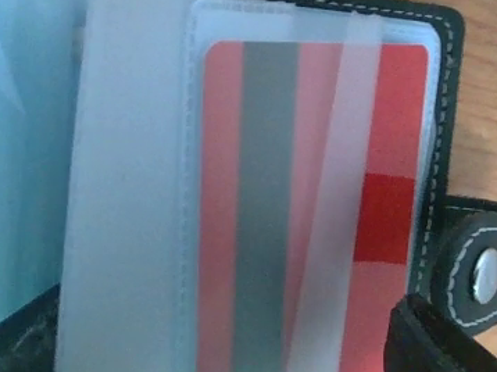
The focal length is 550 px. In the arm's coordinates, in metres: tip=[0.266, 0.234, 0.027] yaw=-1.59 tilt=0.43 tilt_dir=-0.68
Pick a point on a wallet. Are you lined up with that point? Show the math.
Wallet: pixel (210, 149)
Where the gripper would land: (243, 314)
Gap right in the picture ≈ -0.007 m
Gap up in the picture ≈ 0.030 m
Picture right, in the arm's axes = (cos(yaw), sin(yaw)) = (cos(-1.59), sin(-1.59)) = (-0.019, -1.000)
Picture up, in the arm's axes = (-sin(yaw), cos(yaw)) = (1.000, -0.019)
Move = gap right × picture right + gap up × picture up = -0.007 × (-0.019, -1.000) + 0.030 × (1.000, -0.019) = (0.030, 0.006) m
Target = tip + move = (0.266, 0.234) + (0.030, 0.006) = (0.296, 0.240) m
Length of the move = √(0.030² + 0.006²) = 0.031 m
Lined up (within 0.02 m)? 0.031 ≥ 0.02, so no
